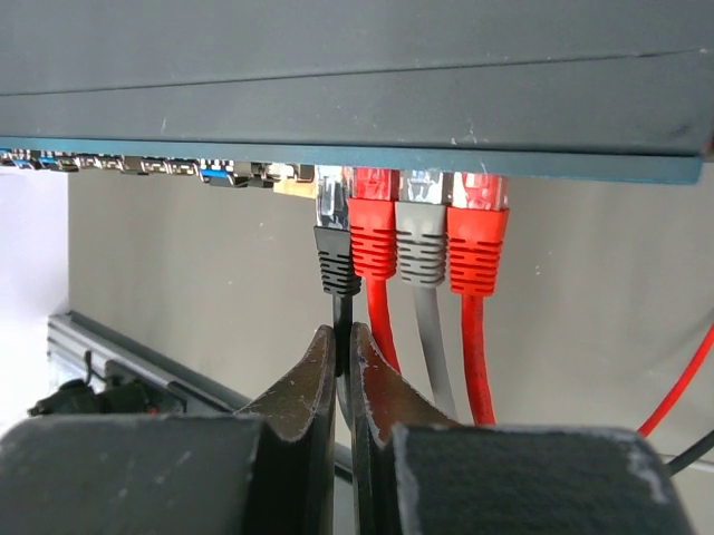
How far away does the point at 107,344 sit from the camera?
0.726 meters

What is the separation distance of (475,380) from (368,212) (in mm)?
56

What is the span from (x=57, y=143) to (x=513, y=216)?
0.321 m

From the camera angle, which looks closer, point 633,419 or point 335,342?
point 335,342

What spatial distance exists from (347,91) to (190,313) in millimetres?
562

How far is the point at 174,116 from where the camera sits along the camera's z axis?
0.132 m

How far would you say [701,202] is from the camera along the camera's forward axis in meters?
0.303

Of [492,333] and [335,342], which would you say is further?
[492,333]

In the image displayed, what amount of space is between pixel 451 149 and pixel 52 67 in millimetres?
153

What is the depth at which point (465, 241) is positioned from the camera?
109 mm

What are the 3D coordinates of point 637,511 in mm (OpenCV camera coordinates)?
(20, 17, 30)

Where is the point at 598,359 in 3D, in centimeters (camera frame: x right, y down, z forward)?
(19.4, 7.1, 34.9)

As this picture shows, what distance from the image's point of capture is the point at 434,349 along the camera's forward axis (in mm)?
134

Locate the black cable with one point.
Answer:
[343, 307]

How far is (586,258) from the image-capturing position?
13.57 inches

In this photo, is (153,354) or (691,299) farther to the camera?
(153,354)

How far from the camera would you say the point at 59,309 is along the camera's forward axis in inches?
33.05

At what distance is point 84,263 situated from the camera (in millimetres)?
742
